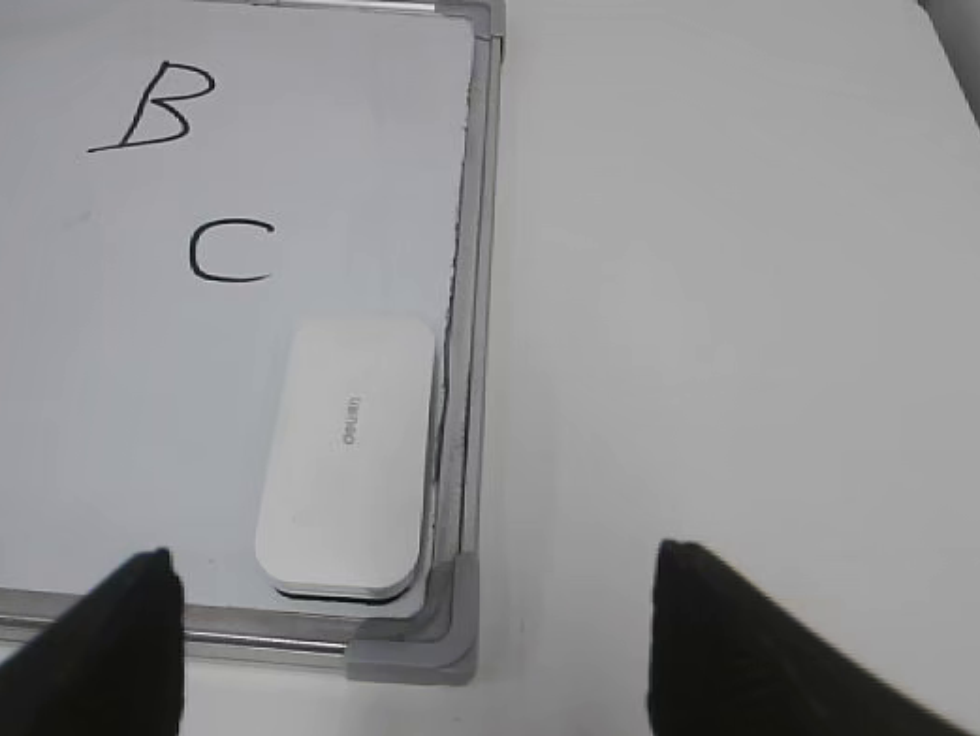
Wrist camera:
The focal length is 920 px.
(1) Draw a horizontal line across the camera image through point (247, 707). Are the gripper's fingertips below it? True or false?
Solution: False
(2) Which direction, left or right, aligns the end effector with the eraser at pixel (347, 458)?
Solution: Left
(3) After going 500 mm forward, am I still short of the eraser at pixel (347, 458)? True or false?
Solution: False
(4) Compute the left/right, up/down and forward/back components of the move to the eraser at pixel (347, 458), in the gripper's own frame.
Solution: 23 mm to the left; 92 mm down; 226 mm forward
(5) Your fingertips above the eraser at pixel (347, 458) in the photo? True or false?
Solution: False
